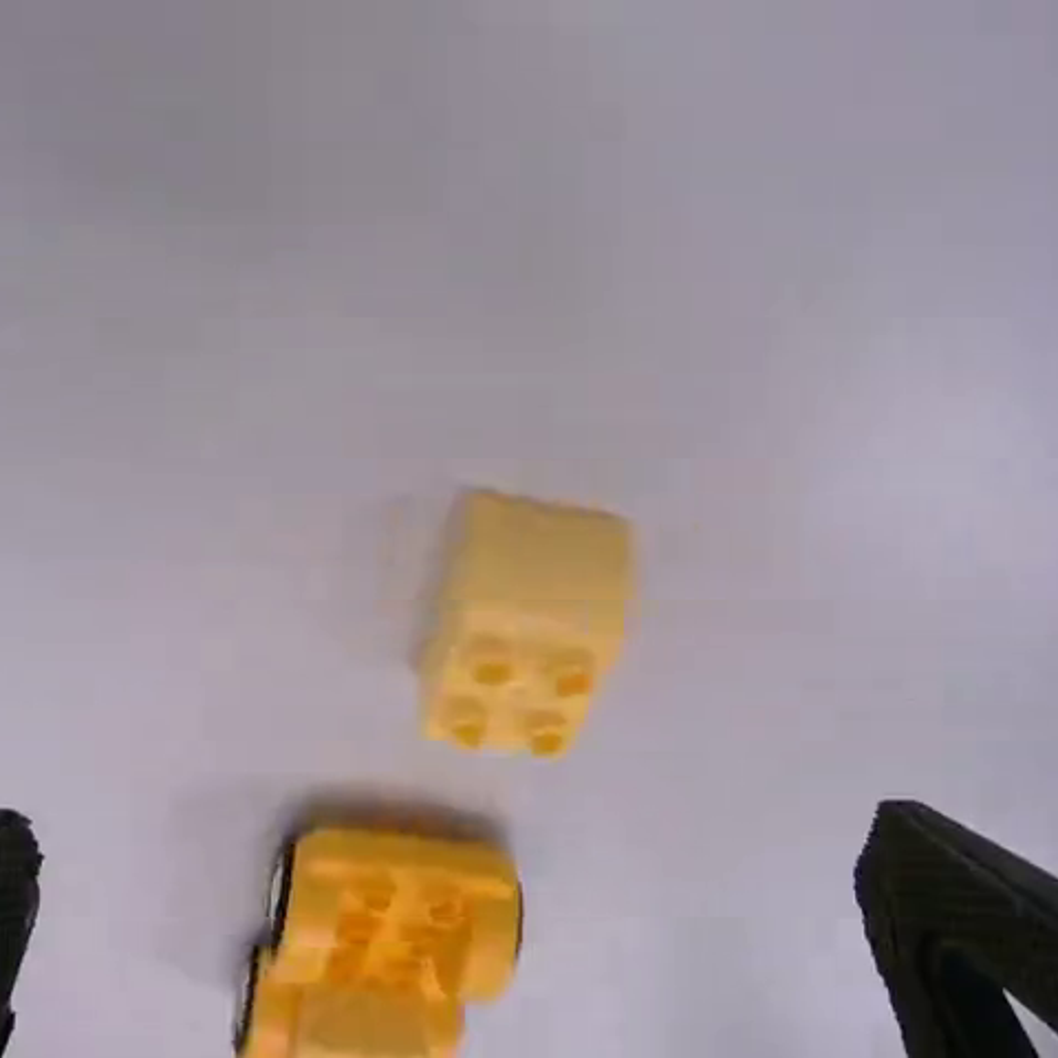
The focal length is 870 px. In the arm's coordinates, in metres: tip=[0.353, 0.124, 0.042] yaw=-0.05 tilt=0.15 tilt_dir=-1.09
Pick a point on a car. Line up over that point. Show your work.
Car: pixel (393, 915)
Spot straight below the gripper: (421, 490)
Gap right in the image ≈ -0.011 m
Gap up in the image ≈ -0.101 m
Image right, in the arm's axes = (cos(yaw), sin(yaw)) = (cos(-0.05), sin(-0.05)) = (0.999, -0.050)
Image up, in the arm's axes = (-sin(yaw), cos(yaw)) = (0.050, 0.999)
Move = gap right × image right + gap up × image up = -0.011 × (0.999, -0.050) + (-0.101) × (0.050, 0.999) = (-0.016, -0.100) m
Target = tip + move = (0.353, 0.124) + (-0.016, -0.100) = (0.337, 0.024) m
Length of the move = √((-0.016)² + (-0.100)²) = 0.101 m
Already lined up (within 0.02 m)? 0.101 ≥ 0.02, so no
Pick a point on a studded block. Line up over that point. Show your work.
Studded block: pixel (527, 620)
Spot straight below the gripper: (421, 490)
Gap right in the image ≈ 0.018 m
Gap up in the image ≈ -0.018 m
Image right, in the arm's axes = (cos(yaw), sin(yaw)) = (cos(-0.05), sin(-0.05)) = (0.999, -0.050)
Image up, in the arm's axes = (-sin(yaw), cos(yaw)) = (0.050, 0.999)
Move = gap right × image right + gap up × image up = 0.018 × (0.999, -0.050) + (-0.018) × (0.050, 0.999) = (0.017, -0.019) m
Target = tip + move = (0.353, 0.124) + (0.017, -0.019) = (0.370, 0.105) m
Length of the move = √(0.017² + (-0.019)²) = 0.025 m
Already lined up (within 0.02 m)? 0.025 ≥ 0.02, so no
